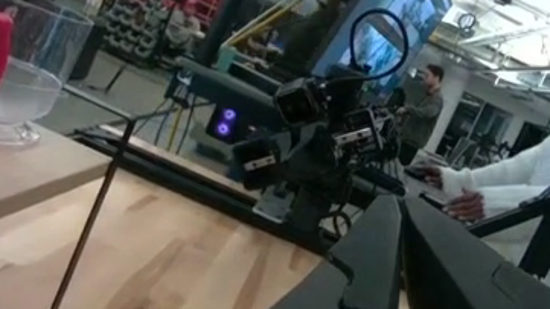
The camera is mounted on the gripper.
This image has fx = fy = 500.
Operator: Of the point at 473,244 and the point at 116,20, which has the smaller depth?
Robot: The point at 473,244
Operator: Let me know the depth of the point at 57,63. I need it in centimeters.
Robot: About 35 cm
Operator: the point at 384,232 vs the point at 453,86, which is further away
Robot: The point at 453,86
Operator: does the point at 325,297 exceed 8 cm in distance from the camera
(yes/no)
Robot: No
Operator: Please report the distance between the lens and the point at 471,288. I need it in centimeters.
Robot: About 6 cm
